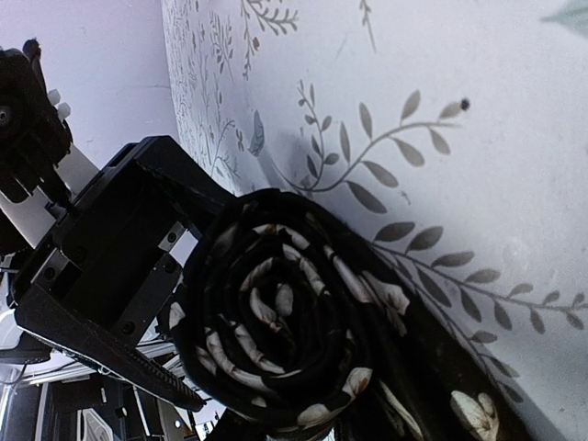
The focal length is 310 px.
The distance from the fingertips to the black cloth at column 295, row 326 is 3.3 cm.
